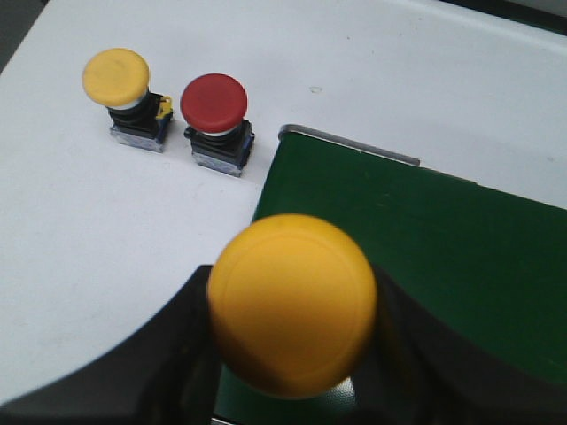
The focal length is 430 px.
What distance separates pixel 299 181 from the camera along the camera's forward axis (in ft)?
0.79

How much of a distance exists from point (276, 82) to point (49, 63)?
17.8cm

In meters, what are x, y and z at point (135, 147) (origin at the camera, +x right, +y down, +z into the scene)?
(-0.109, -0.033, 0.318)

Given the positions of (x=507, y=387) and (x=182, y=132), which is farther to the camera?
(x=182, y=132)

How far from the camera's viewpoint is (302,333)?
97 mm

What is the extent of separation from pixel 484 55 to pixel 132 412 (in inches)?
14.73

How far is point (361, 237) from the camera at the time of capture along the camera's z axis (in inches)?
9.07

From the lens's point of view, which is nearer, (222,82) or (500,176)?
(222,82)

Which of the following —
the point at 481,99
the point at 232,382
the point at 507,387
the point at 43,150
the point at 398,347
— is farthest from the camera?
the point at 481,99

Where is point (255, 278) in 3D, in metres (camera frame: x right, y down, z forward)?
(-0.007, 0.020, 0.100)

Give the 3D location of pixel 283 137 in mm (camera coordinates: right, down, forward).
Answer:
(-1, -32, 253)

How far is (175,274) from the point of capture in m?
0.29

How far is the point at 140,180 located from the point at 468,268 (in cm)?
22.0

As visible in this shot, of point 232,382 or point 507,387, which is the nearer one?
point 507,387

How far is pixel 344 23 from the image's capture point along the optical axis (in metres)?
0.36

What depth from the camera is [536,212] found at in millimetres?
236

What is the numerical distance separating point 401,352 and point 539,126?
313 millimetres

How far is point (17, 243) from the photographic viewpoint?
293 millimetres

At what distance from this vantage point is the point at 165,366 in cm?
7.0

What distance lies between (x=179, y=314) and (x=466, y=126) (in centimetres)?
29.8

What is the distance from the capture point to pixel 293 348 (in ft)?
0.32

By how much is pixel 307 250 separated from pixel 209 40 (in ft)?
0.96

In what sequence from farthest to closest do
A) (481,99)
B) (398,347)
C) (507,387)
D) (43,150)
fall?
(481,99) > (43,150) > (398,347) > (507,387)
